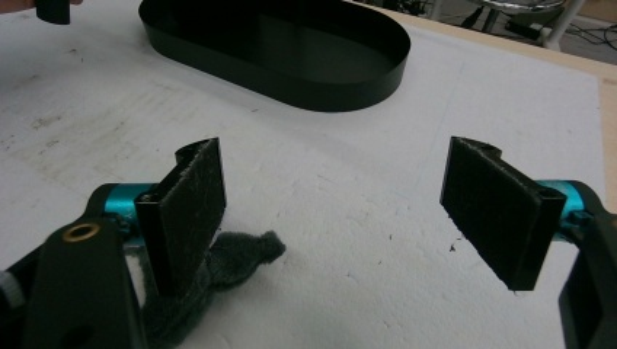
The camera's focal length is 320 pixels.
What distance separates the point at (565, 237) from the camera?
That's 0.080 m.
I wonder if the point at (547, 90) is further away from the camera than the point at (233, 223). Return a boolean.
true
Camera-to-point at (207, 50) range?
Its depth is about 0.285 m.
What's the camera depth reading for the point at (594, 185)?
About 0.228 m from the camera.
